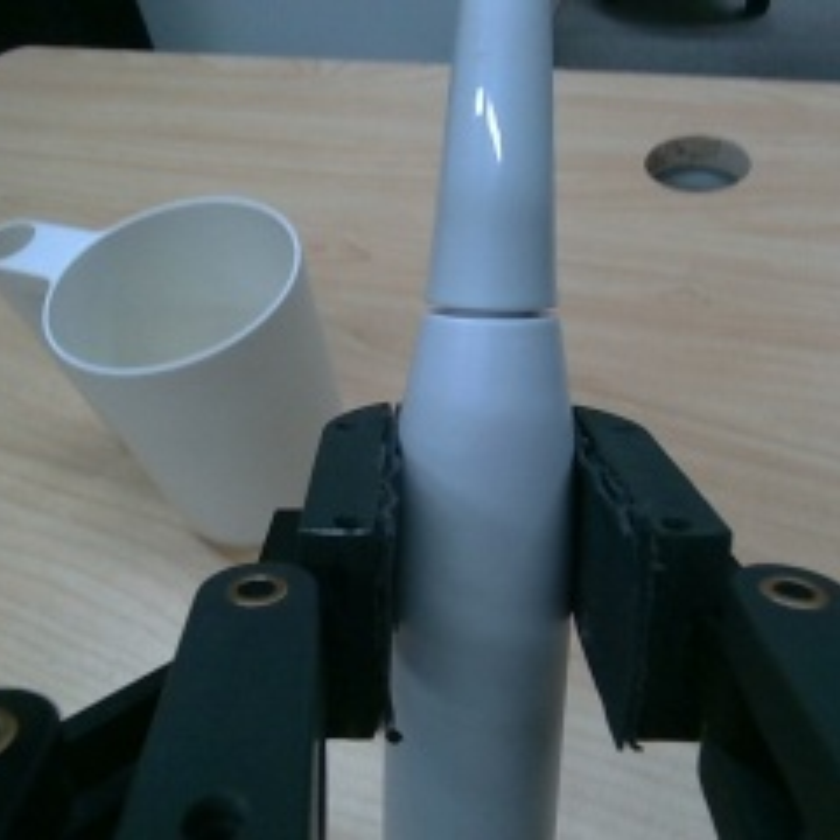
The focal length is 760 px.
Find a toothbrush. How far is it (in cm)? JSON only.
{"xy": [477, 456], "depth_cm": 8.7}
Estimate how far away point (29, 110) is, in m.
0.535
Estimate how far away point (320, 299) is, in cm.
35.2
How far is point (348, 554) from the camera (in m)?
0.074
